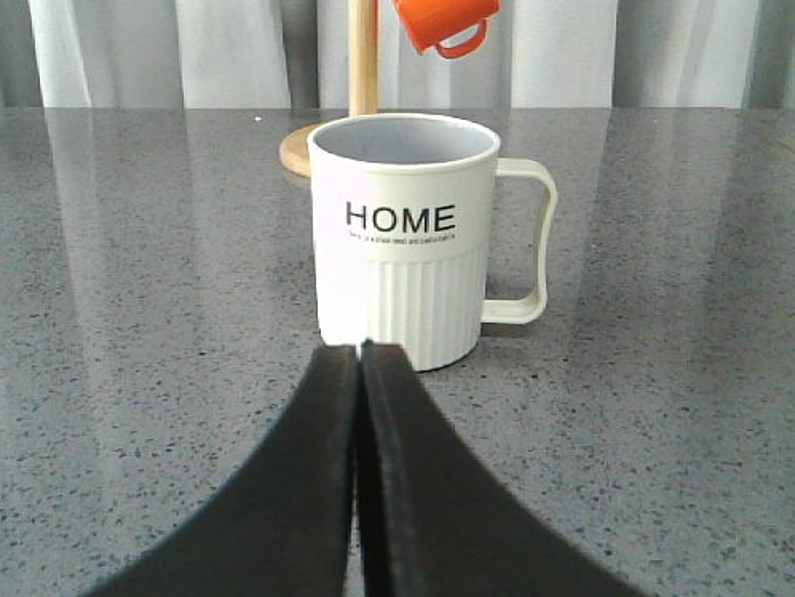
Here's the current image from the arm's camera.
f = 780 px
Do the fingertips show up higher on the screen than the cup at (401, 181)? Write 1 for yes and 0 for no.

0

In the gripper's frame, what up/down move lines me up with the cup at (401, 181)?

0.9 inches down

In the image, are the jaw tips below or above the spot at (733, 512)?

above

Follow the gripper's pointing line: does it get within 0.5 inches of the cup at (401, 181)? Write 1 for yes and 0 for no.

0

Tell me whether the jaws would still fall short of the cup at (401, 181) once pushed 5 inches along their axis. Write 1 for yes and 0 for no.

1

